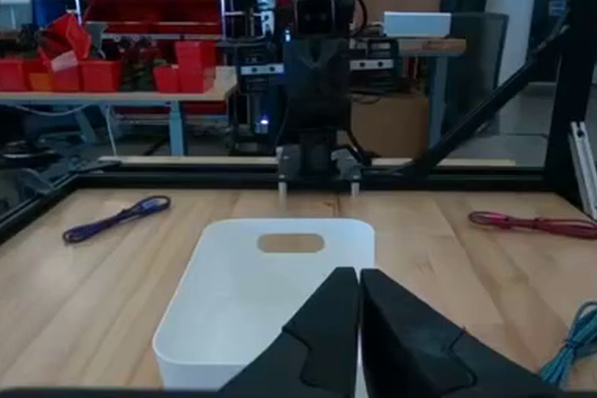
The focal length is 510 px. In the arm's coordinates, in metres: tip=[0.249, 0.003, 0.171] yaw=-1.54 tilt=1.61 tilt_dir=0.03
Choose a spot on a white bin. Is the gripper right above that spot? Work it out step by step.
White bin: at (244, 289)
Going straight down, the gripper lands: below the picture
Offset right in the picture ≈ -0.076 m
Offset up in the picture ≈ 0.302 m
Picture right, in the arm's axes = (cos(yaw), sin(yaw)) = (cos(-1.54), sin(-1.54)) = (0.031, -1.000)
Picture up, in the arm's axes = (-sin(yaw), cos(yaw)) = (1.000, 0.031)
Move = offset right × picture right + offset up × picture up = -0.076 × (0.031, -1.000) + 0.302 × (1.000, 0.031) = (0.300, 0.085) m
Target = tip + move = (0.249, 0.003) + (0.300, 0.085) = (0.549, 0.088) m
Length of the move = √(0.300² + 0.085²) = 0.312 m
Lined up (within 0.02 m)? 0.312 ≥ 0.02, so no
